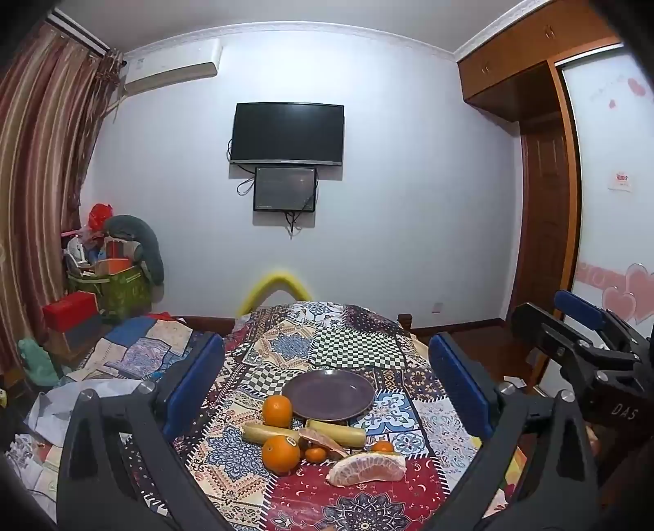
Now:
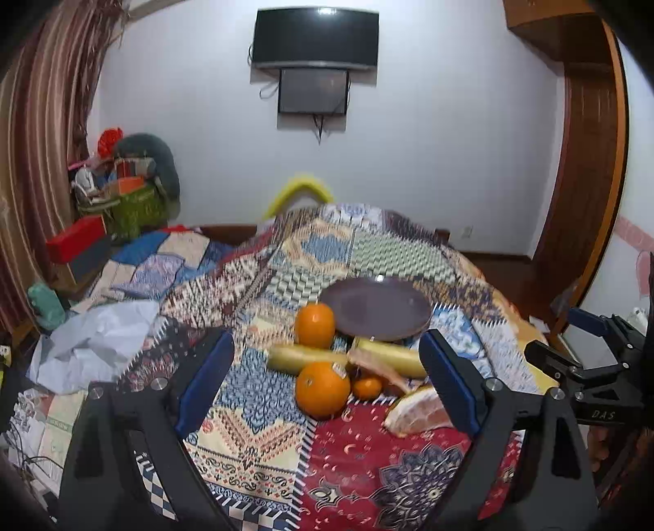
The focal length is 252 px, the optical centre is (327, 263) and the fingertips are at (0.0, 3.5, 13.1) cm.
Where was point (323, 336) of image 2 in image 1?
[282, 418]
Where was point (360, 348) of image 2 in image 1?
[310, 427]
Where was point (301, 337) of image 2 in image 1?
[266, 419]
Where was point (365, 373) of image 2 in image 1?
[313, 444]
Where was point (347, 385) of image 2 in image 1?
[298, 452]
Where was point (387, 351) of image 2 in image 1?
[331, 428]
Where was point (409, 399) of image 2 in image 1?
[344, 461]
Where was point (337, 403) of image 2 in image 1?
[290, 464]
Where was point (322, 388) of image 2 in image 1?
[278, 453]
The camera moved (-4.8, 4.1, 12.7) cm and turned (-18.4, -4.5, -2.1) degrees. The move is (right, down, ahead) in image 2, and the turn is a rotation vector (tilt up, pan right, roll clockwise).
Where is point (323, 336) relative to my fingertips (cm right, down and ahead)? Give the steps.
Match in image 1: (282, 418)
Lens distortion: too large to triangulate
Depth: about 31.9 cm
Right of the camera: about -0.6 cm
Down from the camera: about 9.5 cm
From the fingertips = (right, down, depth) - fingertips = (-0.6, 9.5, 31.9) - (0.0, 3.5, 13.1) = (-0.6, 6.0, 18.8) cm
Is that point where the fingertips would close? no
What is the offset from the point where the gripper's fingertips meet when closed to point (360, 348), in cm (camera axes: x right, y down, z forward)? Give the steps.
Match in image 1: (310, 427)
Lens distortion: too large to triangulate
Depth: about 29.0 cm
Right of the camera: about 3.9 cm
Down from the camera: about 10.3 cm
From the fingertips = (right, down, depth) - fingertips = (3.9, 10.3, 29.0) - (0.0, 3.5, 13.1) = (3.9, 6.8, 15.9) cm
Is that point where the fingertips would close? no
